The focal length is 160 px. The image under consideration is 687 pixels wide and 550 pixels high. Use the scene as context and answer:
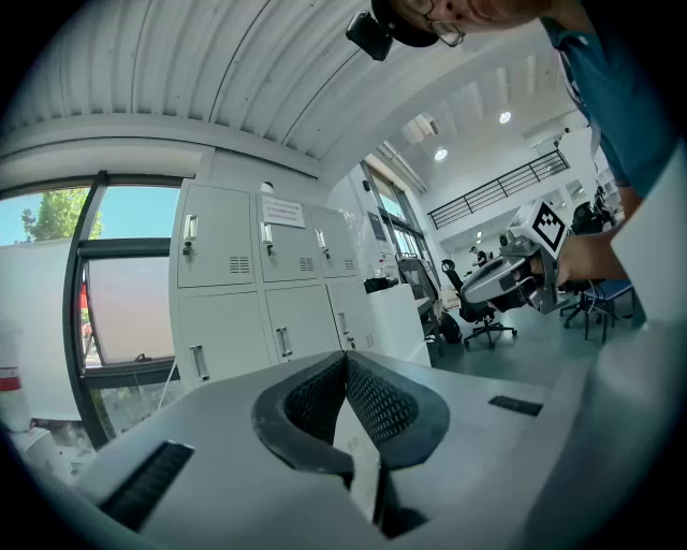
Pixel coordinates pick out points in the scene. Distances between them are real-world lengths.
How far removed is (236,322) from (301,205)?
67.1 centimetres

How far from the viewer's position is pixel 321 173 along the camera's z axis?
1777 mm

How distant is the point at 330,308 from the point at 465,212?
5.961 meters

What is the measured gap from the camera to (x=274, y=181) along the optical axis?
138.4 centimetres

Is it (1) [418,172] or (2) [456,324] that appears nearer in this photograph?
(2) [456,324]

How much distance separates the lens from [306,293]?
2.319ft

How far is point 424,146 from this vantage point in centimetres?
406.9

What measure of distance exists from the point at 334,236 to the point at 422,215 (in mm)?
5138

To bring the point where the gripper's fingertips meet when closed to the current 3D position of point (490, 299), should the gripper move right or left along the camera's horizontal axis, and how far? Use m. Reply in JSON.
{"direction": "right", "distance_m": 0.208}

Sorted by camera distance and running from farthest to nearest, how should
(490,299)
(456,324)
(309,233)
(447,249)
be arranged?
(447,249)
(456,324)
(309,233)
(490,299)

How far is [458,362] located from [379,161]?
4.757 metres

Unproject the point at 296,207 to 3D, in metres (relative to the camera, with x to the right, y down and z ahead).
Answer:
(-0.255, -0.352, 0.823)

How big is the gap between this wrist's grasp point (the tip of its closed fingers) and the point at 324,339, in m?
0.638

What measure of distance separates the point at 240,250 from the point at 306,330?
0.415 m

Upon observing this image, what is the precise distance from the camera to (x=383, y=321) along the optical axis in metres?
0.965

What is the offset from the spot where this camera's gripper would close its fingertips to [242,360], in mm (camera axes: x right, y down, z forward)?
(-346, 237, 339)

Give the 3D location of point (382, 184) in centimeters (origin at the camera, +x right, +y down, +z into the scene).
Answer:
(110.1, -253.2, 421.9)

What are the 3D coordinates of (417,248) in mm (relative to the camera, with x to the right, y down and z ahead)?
(1975, -659, 4142)

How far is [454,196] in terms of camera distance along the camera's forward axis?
15.016 ft

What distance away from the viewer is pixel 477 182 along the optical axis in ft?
12.930

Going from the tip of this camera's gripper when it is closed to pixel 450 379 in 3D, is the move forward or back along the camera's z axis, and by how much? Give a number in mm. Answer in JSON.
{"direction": "back", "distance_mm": 54}

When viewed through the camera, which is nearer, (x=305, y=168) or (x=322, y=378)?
(x=322, y=378)

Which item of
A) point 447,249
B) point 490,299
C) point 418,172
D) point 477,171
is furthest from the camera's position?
point 447,249

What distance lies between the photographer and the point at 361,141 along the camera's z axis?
1.387 meters

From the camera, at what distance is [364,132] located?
1.310m

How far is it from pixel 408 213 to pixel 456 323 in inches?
151.70

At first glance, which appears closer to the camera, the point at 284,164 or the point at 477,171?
the point at 284,164
